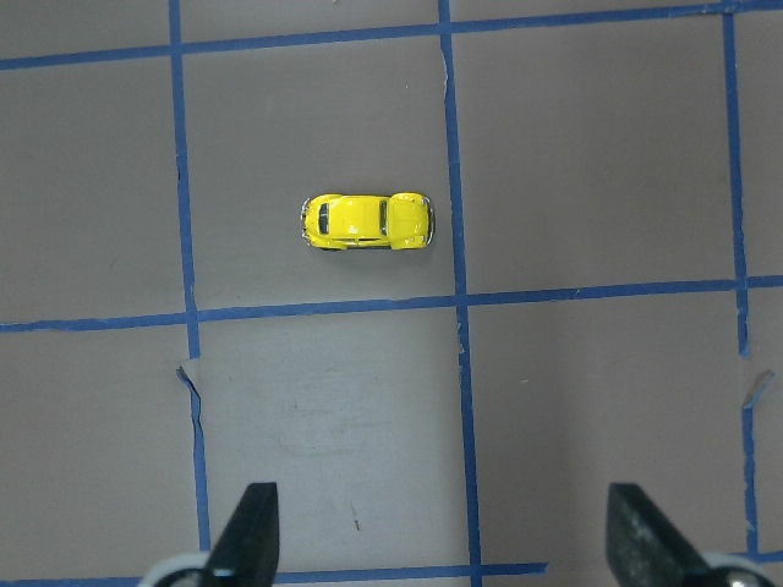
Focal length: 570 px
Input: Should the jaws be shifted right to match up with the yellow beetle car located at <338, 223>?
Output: no
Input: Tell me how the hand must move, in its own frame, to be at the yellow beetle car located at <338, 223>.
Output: 0.060 metres to the left, 0.084 metres up and 0.319 metres forward
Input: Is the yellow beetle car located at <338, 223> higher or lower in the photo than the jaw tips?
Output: higher
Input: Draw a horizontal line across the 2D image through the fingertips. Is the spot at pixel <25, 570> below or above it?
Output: below
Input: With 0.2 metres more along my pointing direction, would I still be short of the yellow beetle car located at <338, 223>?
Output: yes
